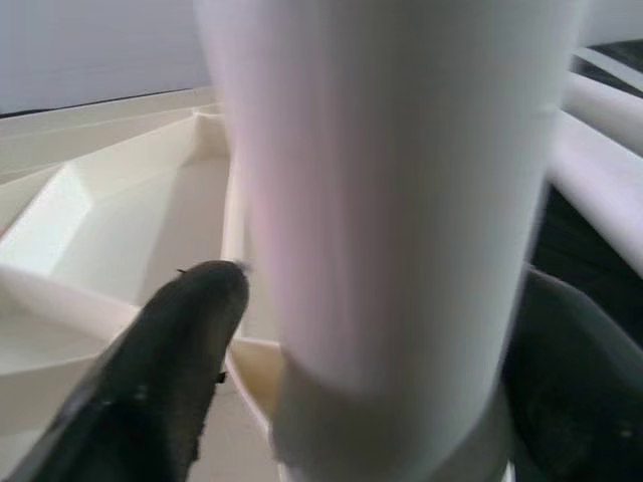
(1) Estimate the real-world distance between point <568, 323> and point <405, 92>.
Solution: 0.04 meters
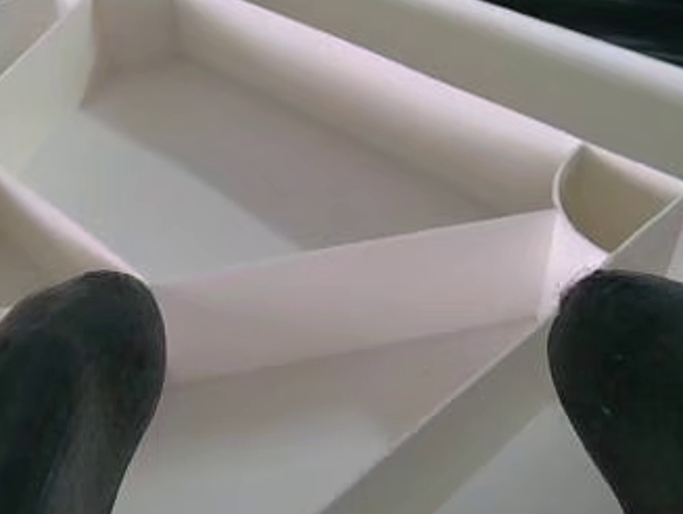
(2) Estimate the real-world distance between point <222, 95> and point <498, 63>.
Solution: 0.10 meters
